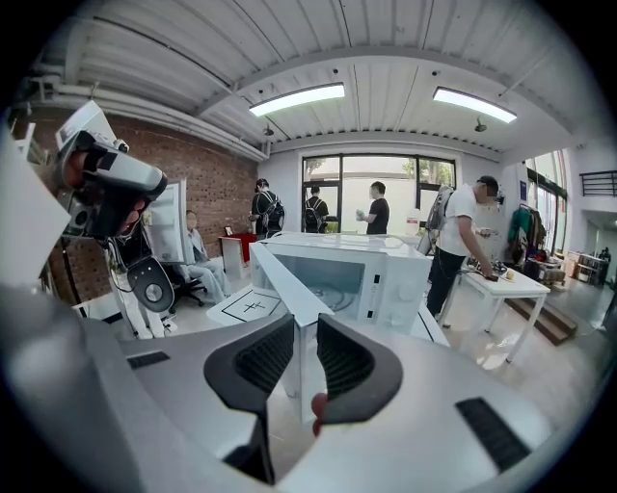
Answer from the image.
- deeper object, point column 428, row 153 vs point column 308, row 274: point column 428, row 153
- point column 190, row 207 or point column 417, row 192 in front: point column 190, row 207
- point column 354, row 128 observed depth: 2.36m
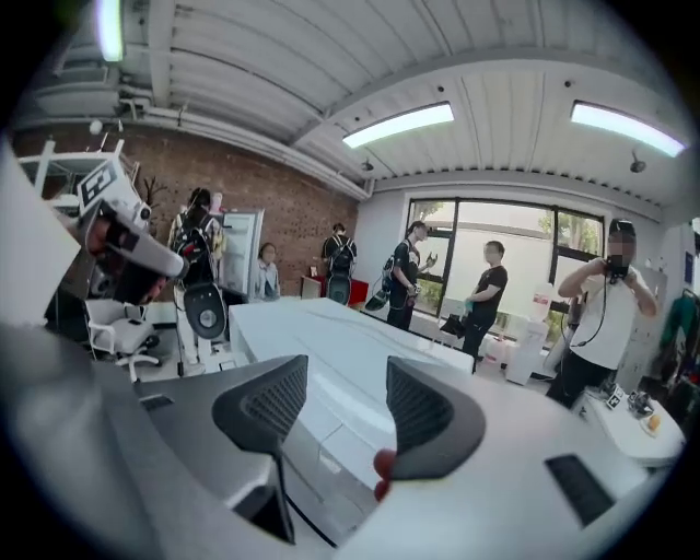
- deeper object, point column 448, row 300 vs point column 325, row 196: point column 325, row 196
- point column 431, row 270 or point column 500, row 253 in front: point column 500, row 253
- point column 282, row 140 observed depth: 2.06m
